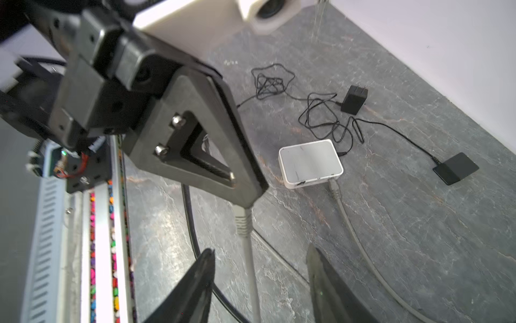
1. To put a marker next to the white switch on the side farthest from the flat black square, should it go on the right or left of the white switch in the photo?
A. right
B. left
B. left
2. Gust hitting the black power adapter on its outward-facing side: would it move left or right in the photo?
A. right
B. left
B. left
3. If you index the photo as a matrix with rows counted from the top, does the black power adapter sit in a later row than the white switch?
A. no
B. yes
A. no
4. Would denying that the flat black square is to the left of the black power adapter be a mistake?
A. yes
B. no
B. no
